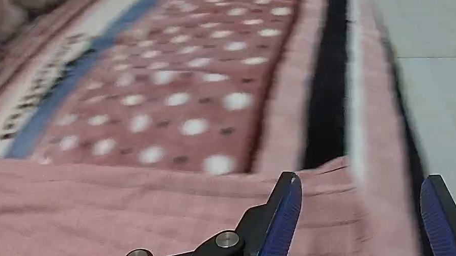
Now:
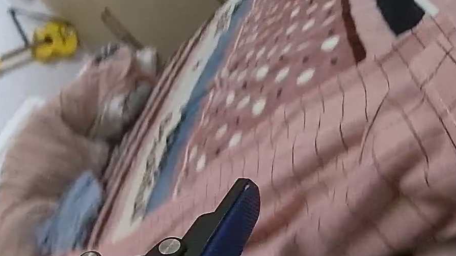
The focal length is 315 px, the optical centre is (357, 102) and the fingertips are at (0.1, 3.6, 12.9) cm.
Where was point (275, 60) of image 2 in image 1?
[181, 71]
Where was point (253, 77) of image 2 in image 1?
[155, 76]
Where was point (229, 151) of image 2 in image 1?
[93, 160]
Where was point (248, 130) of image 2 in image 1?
[119, 150]
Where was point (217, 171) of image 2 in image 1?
[74, 178]
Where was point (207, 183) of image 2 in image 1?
[65, 182]
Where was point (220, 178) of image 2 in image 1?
[73, 193]
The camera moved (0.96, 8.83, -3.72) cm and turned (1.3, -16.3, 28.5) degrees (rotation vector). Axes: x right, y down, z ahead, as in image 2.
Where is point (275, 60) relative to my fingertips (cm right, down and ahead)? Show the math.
Same point in image 1: (181, 71)
Lens distortion: too large to triangulate
Depth by eye ≈ 34.5 cm
Right of the camera ≈ -9.2 cm
Down from the camera ≈ -4.8 cm
From the fingertips = (right, down, depth) - fingertips = (-9.2, -4.8, 34.5) - (0.1, 3.6, 12.9) = (-9.3, -8.4, 21.6) cm
Between the fingers? no
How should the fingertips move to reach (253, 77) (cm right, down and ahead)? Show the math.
Same point in image 1: (155, 76)
Lens distortion: too large to triangulate
Depth by eye ≈ 35.3 cm
Right of the camera ≈ -12.1 cm
Down from the camera ≈ -3.0 cm
From the fingertips = (right, down, depth) - fingertips = (-12.1, -3.0, 35.3) - (0.1, 3.6, 12.9) = (-12.2, -6.6, 22.4) cm
Between the fingers? no
